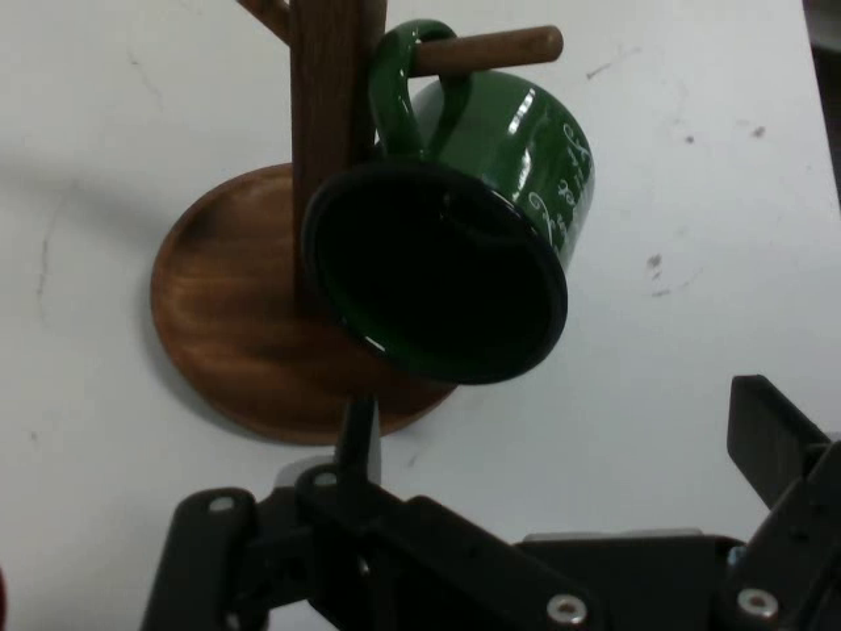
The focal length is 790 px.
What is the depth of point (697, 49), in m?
0.514
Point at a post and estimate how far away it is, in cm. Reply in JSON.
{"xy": [335, 104], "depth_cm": 23.5}
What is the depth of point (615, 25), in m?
0.516
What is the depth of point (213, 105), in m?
0.426
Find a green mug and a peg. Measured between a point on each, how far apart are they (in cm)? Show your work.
Green mug: pixel (447, 262), depth ≈ 31.3 cm
Peg: pixel (486, 49), depth ≈ 22.0 cm
Offset in the image plane ≈ 5.3 cm
Depth offset = 31.3 − 22.0 = 9.3 cm
Total distance = √(offset in the image plane² + depth offset²) = √(5.3² + 9.3²) = 10.7 cm
